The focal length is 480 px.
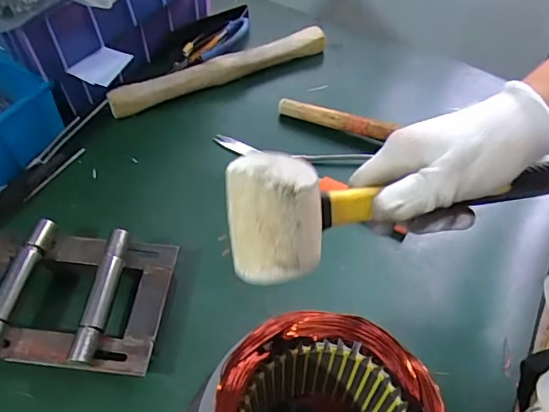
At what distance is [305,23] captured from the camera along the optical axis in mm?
830

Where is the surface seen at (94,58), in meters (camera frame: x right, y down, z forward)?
(-0.221, -0.181, 0.598)

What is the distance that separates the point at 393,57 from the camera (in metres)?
0.77

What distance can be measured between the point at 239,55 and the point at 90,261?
1.212 ft

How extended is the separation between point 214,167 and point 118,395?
0.28m

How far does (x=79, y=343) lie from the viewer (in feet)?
1.41

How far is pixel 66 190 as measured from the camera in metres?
0.59

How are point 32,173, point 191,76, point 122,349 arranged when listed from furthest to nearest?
1. point 191,76
2. point 32,173
3. point 122,349

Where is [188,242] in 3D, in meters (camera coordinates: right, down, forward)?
(-0.096, 0.041, 0.545)

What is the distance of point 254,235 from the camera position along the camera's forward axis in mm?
252

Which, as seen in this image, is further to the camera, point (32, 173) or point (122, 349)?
point (32, 173)

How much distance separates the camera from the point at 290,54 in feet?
2.43

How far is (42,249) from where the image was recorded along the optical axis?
496 millimetres

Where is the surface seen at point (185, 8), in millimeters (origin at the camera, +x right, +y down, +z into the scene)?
(-131, -291, 717)

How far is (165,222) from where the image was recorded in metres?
0.56

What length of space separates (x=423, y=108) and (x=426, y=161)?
1.681 ft

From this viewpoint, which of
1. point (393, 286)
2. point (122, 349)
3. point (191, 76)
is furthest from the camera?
point (191, 76)

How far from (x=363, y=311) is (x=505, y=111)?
11.39 inches

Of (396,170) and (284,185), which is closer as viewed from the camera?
(284,185)

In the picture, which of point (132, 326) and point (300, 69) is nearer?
point (132, 326)

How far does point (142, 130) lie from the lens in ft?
2.15

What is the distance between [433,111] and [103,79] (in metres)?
0.49

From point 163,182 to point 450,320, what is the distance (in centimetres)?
36.8
